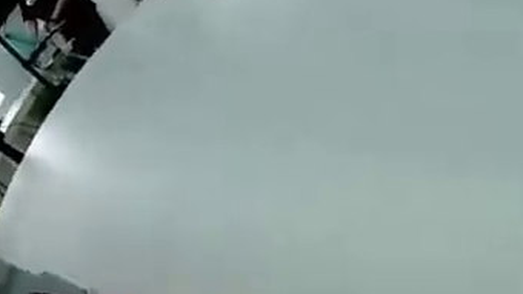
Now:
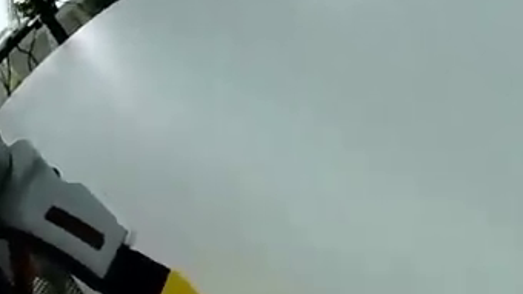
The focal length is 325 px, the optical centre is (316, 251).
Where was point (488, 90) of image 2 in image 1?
[377, 50]
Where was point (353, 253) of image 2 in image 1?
[290, 246]
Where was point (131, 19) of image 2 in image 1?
[69, 113]
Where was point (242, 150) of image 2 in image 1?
[183, 197]
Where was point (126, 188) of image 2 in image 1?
[108, 265]
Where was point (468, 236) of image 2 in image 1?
[388, 189]
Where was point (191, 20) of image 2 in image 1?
[118, 101]
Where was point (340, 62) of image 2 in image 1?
[243, 86]
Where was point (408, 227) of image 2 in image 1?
[331, 204]
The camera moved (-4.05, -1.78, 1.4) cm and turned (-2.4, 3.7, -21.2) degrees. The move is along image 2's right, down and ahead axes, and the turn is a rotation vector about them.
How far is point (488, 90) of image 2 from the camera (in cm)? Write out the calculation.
Same point in image 1: (377, 50)
Lens distortion: too large to triangulate
Depth by eye ~ 19.8 cm
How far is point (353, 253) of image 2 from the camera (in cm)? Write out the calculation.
Same point in image 1: (290, 246)
Lens distortion: small
Corrected for the turn = (290, 246) rotated by (2.4, -3.7, 21.2) degrees = (275, 220)
Parallax in x = 275 - 353 = -78 px
Pixels from centre = 275 - 316 = -41 px
Depth = (focal length * move right - pixels from centre * move ahead) / parallax = (325 * (-4.05) - (-41) * 1.4) / (-78) = (-1316.25 - (-57.4)) / (-78) = -1258.85 / (-78) = 16.1 cm
